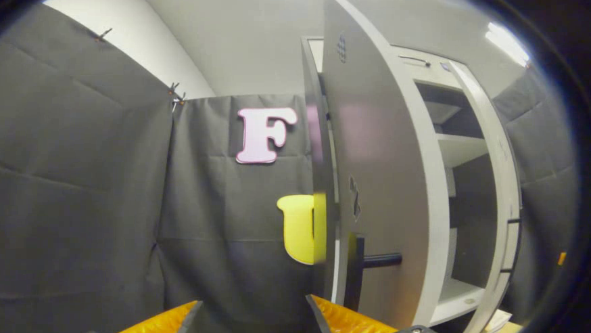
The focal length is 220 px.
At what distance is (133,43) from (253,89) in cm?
184.2

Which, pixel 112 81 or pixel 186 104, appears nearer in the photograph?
pixel 112 81

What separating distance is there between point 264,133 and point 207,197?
449 millimetres

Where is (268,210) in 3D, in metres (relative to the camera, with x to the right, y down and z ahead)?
(-0.113, 0.217, 0.910)

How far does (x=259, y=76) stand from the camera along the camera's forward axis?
2.575 meters

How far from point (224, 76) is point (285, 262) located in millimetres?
2636

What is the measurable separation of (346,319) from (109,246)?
803mm

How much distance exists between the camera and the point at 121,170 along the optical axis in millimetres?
635

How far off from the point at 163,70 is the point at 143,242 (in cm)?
177.2

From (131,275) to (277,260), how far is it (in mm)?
613

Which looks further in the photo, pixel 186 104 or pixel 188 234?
pixel 186 104

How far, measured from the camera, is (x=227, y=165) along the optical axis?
0.974m

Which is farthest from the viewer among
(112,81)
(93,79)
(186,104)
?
(186,104)

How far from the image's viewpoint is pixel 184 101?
43.21 inches

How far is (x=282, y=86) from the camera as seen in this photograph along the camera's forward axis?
9.205 ft

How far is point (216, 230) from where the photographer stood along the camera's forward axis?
2.763 feet

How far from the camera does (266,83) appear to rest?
8.960 feet

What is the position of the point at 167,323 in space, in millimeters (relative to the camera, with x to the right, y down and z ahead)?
(-71, 105, 78)

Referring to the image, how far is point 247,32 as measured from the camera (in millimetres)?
1879

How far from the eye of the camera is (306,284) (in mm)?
795

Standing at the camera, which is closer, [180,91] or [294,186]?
[294,186]

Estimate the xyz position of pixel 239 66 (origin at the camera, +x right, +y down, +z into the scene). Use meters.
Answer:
(-0.630, -1.441, 2.388)

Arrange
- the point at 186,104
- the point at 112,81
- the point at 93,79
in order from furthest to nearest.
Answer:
the point at 186,104 → the point at 112,81 → the point at 93,79
